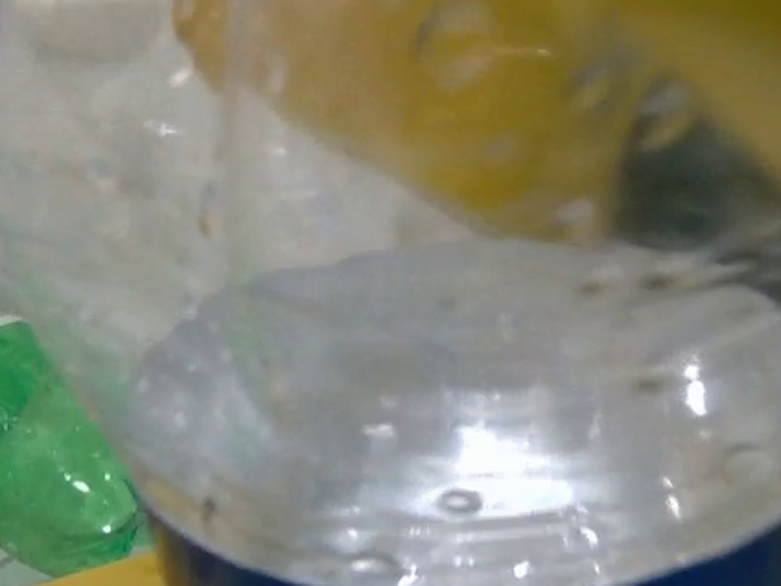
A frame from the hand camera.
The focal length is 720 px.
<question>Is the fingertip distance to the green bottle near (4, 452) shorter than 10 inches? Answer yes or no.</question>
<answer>yes</answer>
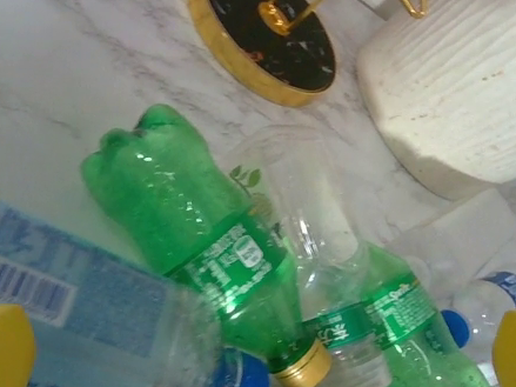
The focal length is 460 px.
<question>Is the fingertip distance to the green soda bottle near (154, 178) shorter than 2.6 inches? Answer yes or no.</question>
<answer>no</answer>
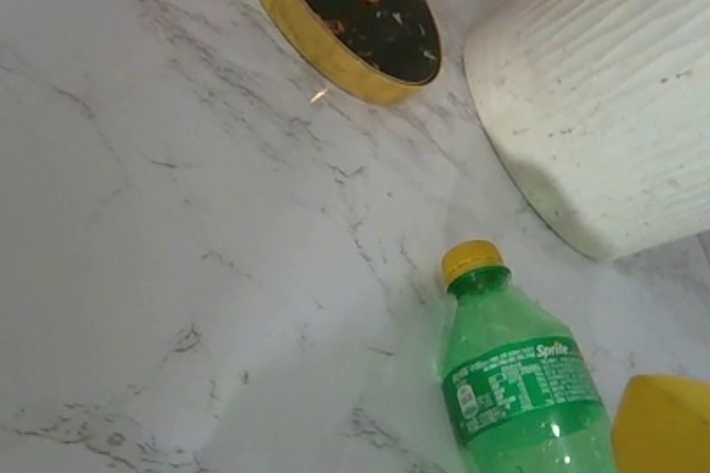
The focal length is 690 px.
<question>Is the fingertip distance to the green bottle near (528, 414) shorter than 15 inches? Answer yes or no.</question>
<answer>yes</answer>
